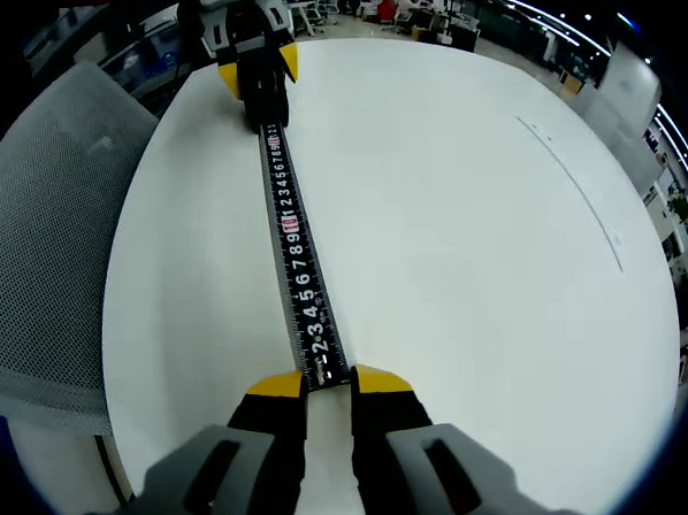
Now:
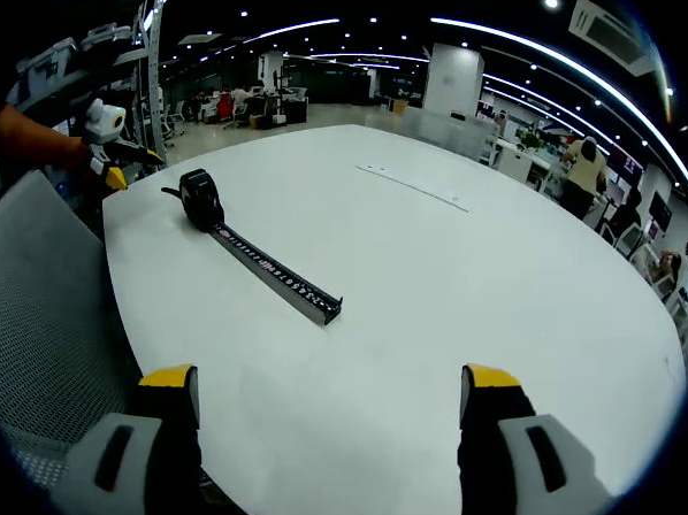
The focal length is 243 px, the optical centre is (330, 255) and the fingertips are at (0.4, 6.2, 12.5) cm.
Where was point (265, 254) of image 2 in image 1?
[301, 202]
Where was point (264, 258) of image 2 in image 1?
[296, 208]
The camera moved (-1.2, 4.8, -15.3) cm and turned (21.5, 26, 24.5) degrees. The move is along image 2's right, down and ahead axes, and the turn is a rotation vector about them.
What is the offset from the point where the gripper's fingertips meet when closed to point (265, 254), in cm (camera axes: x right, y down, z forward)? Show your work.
In image 1: (301, 202)
Lens distortion: small
Corrected for the turn = (301, 202) rotated by (-21.5, -26, -24.5) degrees = (172, 339)
Parallax in x = 172 - 265 = -93 px
Pixels from centre = 172 - 330 = -158 px
Depth = (focal length * move right - pixels from centre * move ahead) / parallax = (243 * (-1.2) - (-158) * (-15.3)) / (-93) = (-291.6 - 2417.4) / (-93) = -2709 / (-93) = 29.1 cm
Right of the camera: about -8.0 cm
Down from the camera: about -0.1 cm
Offset = (right, down, depth) - fingertips = (-8.0, -0.1, 29.1) - (0.4, 6.2, 12.5) = (-8.4, -6.3, 16.6) cm
Would the fingertips close on that exact spot? no
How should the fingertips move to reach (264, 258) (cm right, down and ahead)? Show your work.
In image 1: (296, 208)
Lens distortion: small
Corrected for the turn = (296, 208) rotated by (-21.5, -26, -24.5) degrees = (168, 349)
Parallax in x = 168 - 264 = -96 px
Pixels from centre = 168 - 330 = -162 px
Depth = (focal length * move right - pixels from centre * move ahead) / parallax = (243 * (-1.2) - (-162) * (-15.3)) / (-96) = (-291.6 - 2478.6) / (-96) = -2770.2 / (-96) = 28.9 cm
Right of the camera: about -8.1 cm
Down from the camera: about 0.3 cm
Offset = (right, down, depth) - fingertips = (-8.1, 0.3, 28.9) - (0.4, 6.2, 12.5) = (-8.5, -5.9, 16.4) cm
Would the fingertips close on that exact spot? no
